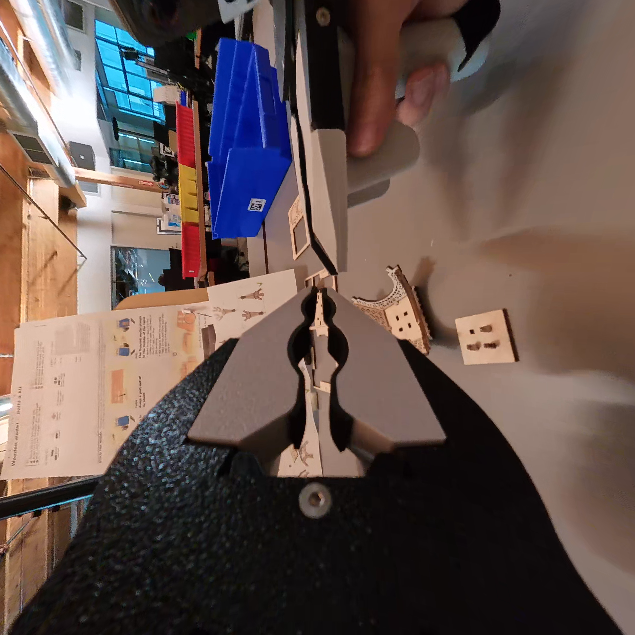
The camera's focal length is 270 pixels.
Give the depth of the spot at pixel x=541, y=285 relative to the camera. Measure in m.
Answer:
0.146 m
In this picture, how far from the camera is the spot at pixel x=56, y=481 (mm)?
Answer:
4450 mm
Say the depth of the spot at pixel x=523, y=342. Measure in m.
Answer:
0.155 m
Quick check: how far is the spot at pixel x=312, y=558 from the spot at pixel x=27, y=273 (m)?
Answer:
7.387 m
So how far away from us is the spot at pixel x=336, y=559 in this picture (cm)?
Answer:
4.3 cm
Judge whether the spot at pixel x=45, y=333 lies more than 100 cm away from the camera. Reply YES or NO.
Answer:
NO
